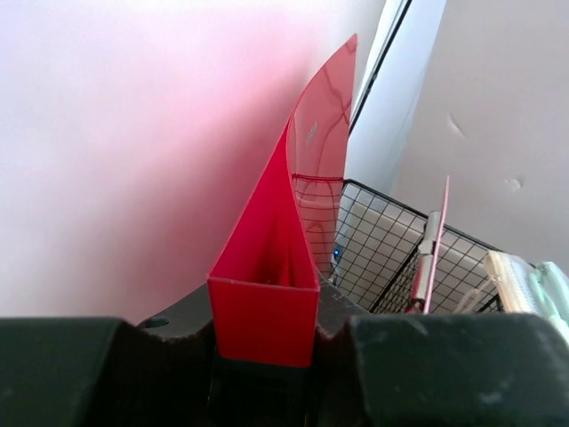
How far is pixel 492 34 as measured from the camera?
338 mm

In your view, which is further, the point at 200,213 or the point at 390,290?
the point at 390,290

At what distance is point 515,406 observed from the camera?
0.028 metres

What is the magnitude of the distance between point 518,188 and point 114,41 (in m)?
0.402

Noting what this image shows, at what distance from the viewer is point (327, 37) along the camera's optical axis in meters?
0.260

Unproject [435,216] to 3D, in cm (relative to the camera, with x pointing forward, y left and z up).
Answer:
(23.4, -10.0, 0.1)

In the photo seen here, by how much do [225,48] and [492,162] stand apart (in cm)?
33.4

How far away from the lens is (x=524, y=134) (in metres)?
0.352

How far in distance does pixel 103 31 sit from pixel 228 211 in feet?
0.482

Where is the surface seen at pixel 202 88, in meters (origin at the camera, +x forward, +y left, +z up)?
(0.166, 0.040, 0.062)

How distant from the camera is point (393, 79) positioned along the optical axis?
43.0 cm

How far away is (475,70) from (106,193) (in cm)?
37.4

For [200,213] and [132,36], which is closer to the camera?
[132,36]

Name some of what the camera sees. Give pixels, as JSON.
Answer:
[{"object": "red folder", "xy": [284, 241]}]

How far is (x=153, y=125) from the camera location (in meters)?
0.151

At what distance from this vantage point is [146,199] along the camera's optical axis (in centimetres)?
16.9

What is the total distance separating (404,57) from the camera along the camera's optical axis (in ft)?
1.336
